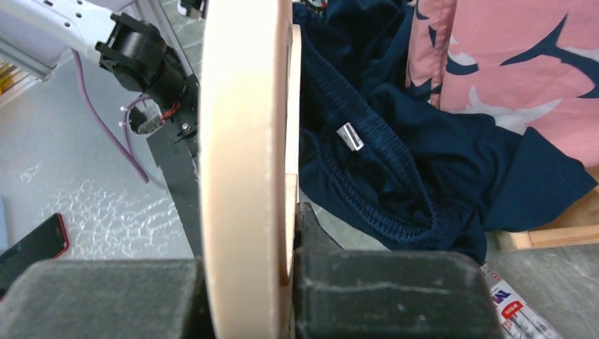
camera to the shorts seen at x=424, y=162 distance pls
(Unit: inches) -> 13.5 in
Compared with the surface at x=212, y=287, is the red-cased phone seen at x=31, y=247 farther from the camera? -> yes
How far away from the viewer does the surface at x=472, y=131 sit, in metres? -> 0.305 m
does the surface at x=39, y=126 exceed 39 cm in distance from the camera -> yes
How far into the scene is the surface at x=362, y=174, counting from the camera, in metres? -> 0.361 m
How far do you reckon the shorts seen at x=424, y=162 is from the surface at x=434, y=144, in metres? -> 0.028 m
